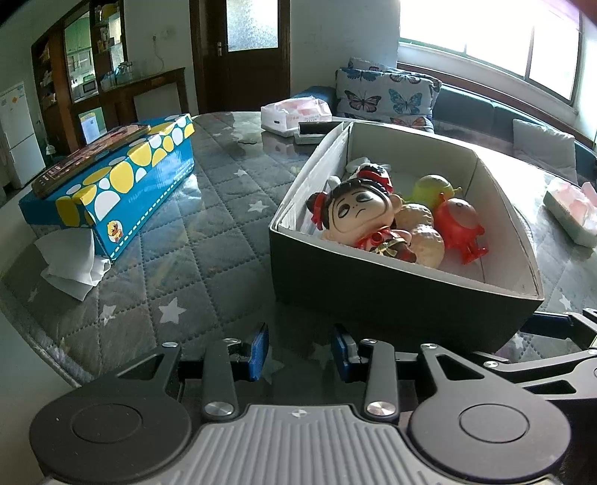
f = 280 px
the surface at column 140, row 211 range from camera = 28 cm
farther from viewpoint the surface at column 368, row 263 vs the surface at column 240, row 72 = the surface at column 240, row 72
lens-to-surface at column 233, row 322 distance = 20 cm
